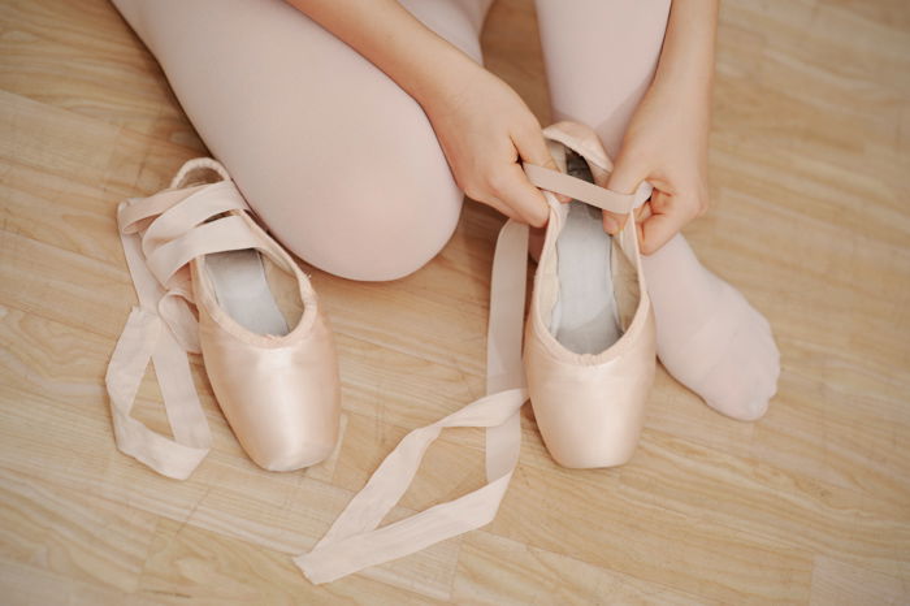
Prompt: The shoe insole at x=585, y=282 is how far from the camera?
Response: 82.2 cm

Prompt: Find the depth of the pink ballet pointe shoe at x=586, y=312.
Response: 81.7 cm

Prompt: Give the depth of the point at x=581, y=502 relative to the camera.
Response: 80.7 cm

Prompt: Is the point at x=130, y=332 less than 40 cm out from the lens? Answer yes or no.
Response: No

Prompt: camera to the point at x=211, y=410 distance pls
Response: 80.2 cm

